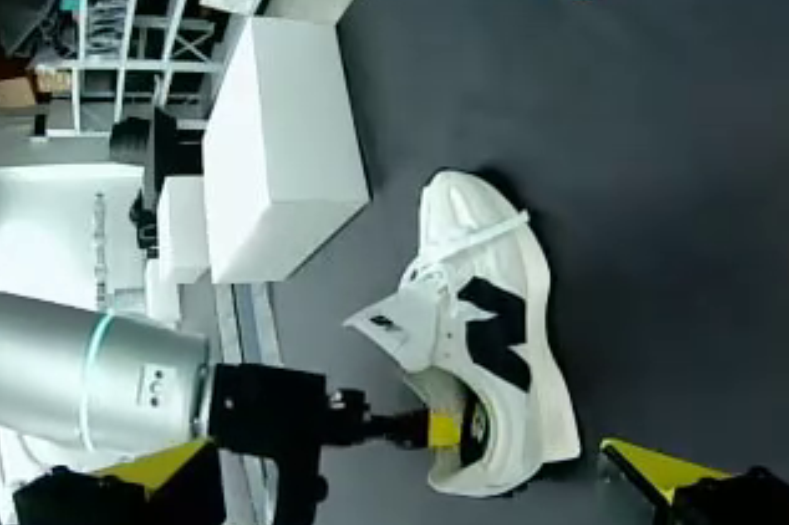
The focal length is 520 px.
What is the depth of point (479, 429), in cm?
40.1
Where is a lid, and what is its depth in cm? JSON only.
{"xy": [284, 145], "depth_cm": 64.1}
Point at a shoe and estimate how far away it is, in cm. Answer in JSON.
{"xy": [504, 394], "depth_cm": 38.7}
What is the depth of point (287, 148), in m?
0.641
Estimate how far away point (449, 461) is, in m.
0.410
